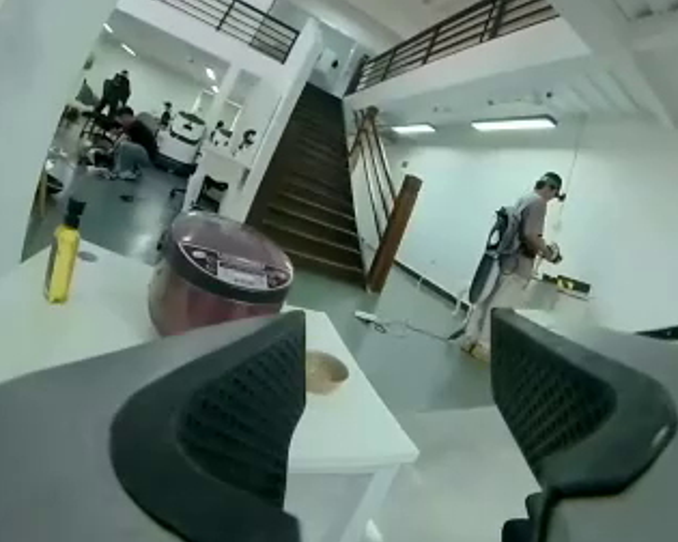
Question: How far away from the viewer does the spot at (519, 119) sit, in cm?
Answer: roughly 273.9 cm

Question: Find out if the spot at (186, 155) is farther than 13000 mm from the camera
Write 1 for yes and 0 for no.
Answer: 0

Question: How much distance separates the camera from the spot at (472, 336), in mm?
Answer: roughly 2658 mm

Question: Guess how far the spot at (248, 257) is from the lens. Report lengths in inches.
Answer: roughly 24.2 in

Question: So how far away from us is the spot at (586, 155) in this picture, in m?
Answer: roughly 2.571 m

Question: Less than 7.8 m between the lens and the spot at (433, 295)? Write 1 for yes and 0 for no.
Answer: 1

